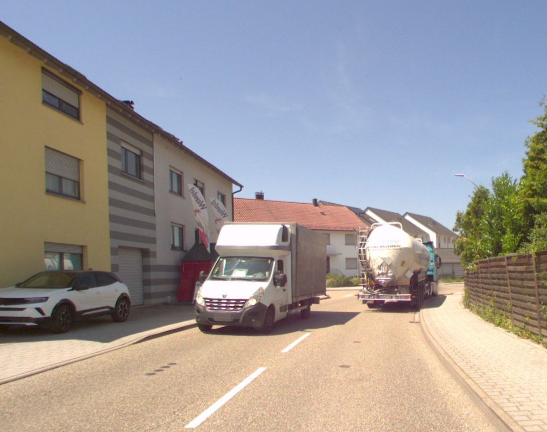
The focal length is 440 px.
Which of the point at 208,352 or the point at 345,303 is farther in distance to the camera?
the point at 345,303

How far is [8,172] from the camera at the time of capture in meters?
13.6

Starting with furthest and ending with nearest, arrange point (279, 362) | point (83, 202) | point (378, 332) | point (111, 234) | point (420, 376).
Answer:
point (111, 234)
point (83, 202)
point (378, 332)
point (279, 362)
point (420, 376)

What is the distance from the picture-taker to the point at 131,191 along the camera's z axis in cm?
1968

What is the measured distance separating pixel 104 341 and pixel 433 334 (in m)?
7.60

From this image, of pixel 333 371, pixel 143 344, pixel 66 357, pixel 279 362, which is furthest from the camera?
pixel 143 344

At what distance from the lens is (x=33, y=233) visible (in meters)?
14.2

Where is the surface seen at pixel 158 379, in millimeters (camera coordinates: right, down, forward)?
(-1675, 2435, 6767)

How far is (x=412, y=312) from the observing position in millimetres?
17755

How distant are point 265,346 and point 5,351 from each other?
4.86m

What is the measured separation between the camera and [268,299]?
39.3 feet

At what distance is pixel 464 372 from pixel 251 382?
124 inches

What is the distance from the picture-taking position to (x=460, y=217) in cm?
1931

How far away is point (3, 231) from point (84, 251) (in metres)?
3.44

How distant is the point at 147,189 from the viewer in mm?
21012

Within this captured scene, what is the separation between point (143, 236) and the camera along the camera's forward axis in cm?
2030

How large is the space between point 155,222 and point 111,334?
10.6 m

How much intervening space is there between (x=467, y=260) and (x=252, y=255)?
9461 mm

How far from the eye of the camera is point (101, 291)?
13133mm

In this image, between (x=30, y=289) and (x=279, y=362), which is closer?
(x=279, y=362)

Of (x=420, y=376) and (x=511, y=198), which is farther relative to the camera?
(x=511, y=198)

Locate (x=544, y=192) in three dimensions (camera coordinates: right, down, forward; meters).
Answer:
(7.30, -0.66, 11.02)

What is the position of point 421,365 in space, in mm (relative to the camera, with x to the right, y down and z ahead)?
(2575, 2542, 7086)
